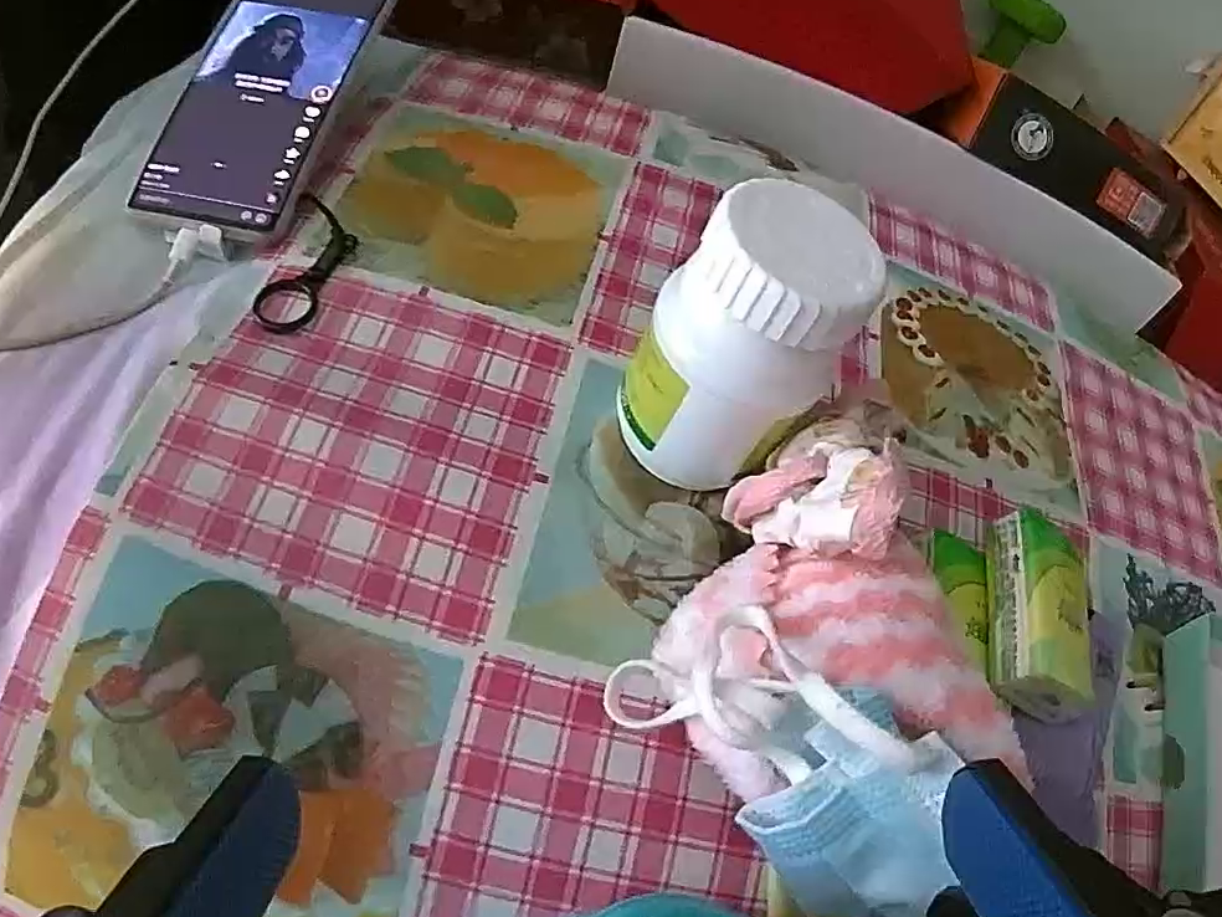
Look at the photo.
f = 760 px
Please work out how wide the white bottle at (754, 318) is. (in millimetres) Digits only. 56
How far off is the white bottle at (754, 318) from the phone at (244, 133) (millimetres)? Digits only. 232
How do the white bottle at (754, 318) and the phone at (244, 133) compare, which is closer to the camera? white bottle
